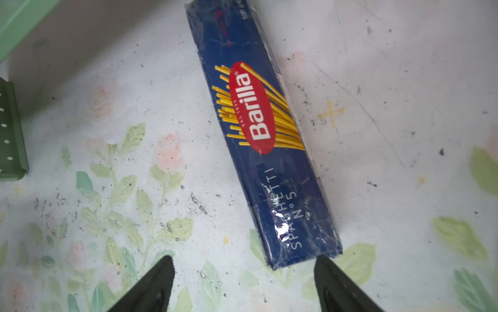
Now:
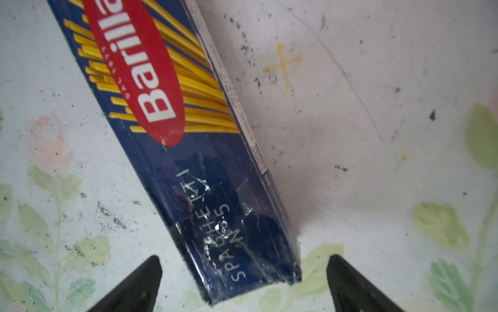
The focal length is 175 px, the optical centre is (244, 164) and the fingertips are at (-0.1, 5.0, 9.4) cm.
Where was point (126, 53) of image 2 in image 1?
[247, 104]
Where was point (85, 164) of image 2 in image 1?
[188, 166]
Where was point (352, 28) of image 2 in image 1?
[379, 94]
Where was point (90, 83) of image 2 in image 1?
[219, 117]
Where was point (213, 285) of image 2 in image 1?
[276, 252]
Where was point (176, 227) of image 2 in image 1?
[256, 207]
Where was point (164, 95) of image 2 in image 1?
[265, 126]
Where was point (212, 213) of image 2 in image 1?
[284, 197]
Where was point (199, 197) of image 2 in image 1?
[277, 186]
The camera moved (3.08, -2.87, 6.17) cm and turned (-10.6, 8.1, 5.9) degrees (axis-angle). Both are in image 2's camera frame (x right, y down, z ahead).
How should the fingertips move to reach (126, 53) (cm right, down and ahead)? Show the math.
In image 1: (247, 104)
Lens distortion: small
With the camera's turn undone = (247, 104) rotated by (10.6, -8.1, -5.9) degrees = (213, 65)
Parallax in x = 213 - 126 = 87 px
Pixels from centre = 213 - 244 = -31 px
Depth = (focal length × move right - pixels from centre × move ahead) / parallax = (175 × 3.08 - (-31) × 6.17) / 87 = (539 - (-191.27)) / 87 = 730.27 / 87 = 8.4 cm
Right of the camera ≈ -5.6 cm
Down from the camera ≈ -5.0 cm
From the fingertips = (right, down, depth) - fingertips = (-5.6, -5.0, 8.4) - (-0.1, 5.0, 9.4) = (-5.5, -10.0, -1.0) cm
Is that point where the fingertips would close? no
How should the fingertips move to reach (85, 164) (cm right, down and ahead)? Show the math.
In image 1: (188, 166)
Lens distortion: small
With the camera's turn undone = (188, 166) rotated by (10.6, -8.1, -5.9) degrees = (157, 140)
Parallax in x = 157 - 85 = 72 px
Pixels from centre = 157 - 244 = -87 px
Depth = (focal length × move right - pixels from centre × move ahead) / parallax = (175 × 3.08 - (-87) × 6.17) / 72 = (539 - (-536.79)) / 72 = 1075.79 / 72 = 14.9 cm
Right of the camera = (x - centre x) × depth / focal length = (85 - 244) × 14.9 / 175 = -13.5 cm
Down from the camera = (y - centre y) × depth / focal length = (164 - 164) × 14.9 / 175 = 0.0 cm
From the fingertips = (right, down, depth) - fingertips = (-13.5, 0.0, 14.9) - (-0.1, 5.0, 9.4) = (-13.4, -5.0, 5.5) cm
Is that point where the fingertips would close? no
